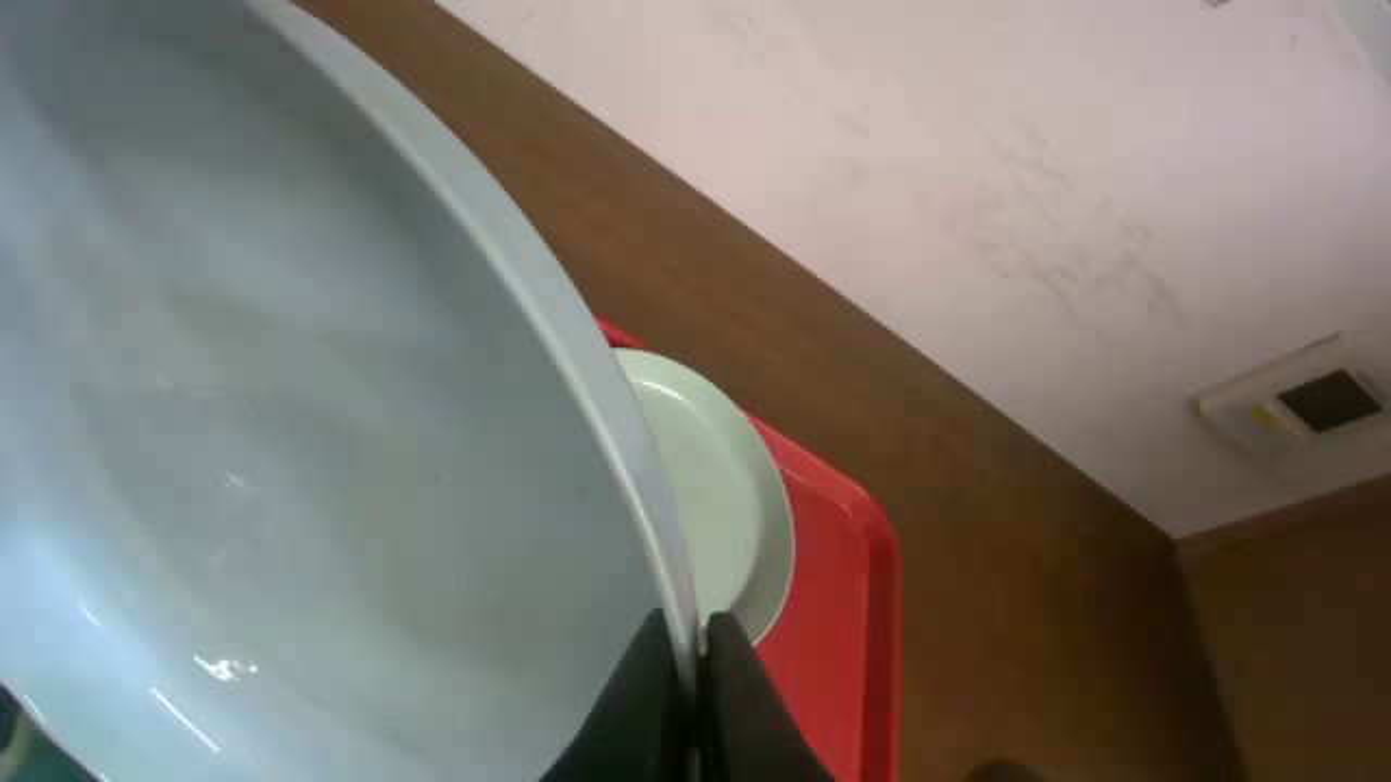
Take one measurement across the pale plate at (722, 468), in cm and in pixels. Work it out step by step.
True size ≈ 16.9 cm
Edge pixels: (682, 366), (767, 630)
Size in pixels = √((767 − 682)² + (630 − 366)²) = 277 px
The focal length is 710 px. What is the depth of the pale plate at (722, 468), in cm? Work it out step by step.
Distance from the camera = focal length × true size ÷ size in pixels = 710 × 16.9 ÷ 277 = 43.3 cm
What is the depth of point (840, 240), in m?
0.62
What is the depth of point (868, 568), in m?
0.49
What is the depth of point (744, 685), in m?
0.07
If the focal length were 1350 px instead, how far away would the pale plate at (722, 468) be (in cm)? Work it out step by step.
Distance from the camera = focal length × true size ÷ size in pixels = 1350 × 16.9 ÷ 277 = 82.4 cm
